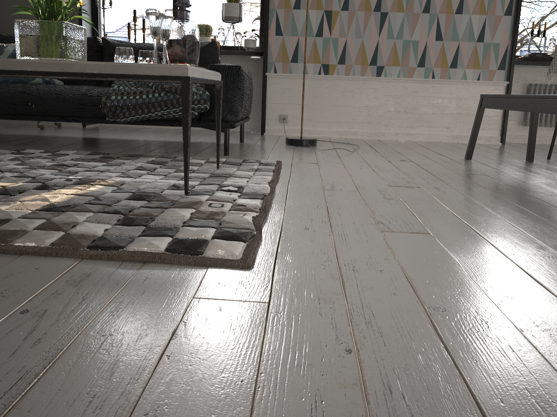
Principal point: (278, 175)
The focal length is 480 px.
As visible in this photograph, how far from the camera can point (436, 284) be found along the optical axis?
1.10 meters

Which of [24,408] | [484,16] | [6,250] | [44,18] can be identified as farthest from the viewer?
[484,16]

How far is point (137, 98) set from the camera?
3.01 meters

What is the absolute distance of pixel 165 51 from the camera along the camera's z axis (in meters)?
2.16

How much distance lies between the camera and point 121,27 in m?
35.0

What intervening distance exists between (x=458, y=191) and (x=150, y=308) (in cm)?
171

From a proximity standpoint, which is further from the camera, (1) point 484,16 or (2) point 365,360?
(1) point 484,16

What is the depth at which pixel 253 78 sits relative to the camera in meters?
4.94

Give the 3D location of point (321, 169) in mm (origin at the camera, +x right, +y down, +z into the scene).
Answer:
(244, -37, 2749)

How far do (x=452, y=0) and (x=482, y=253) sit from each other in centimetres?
375

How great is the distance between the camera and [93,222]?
1416mm

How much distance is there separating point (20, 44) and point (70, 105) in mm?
1040

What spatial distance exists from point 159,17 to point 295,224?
43.4 inches

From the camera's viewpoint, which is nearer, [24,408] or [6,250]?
[24,408]

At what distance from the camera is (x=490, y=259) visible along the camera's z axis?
1.30 metres

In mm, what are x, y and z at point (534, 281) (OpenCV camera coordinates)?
(616, 255, 1158)

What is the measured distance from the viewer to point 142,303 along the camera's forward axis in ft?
3.12

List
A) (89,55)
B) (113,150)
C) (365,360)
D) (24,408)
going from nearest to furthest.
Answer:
(24,408), (365,360), (113,150), (89,55)

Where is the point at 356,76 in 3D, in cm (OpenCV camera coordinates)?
(74, -95, 458)

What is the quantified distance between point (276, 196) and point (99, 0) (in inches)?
151

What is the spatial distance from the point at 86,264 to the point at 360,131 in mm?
3800

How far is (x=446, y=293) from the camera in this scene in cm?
106

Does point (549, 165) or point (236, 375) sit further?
point (549, 165)
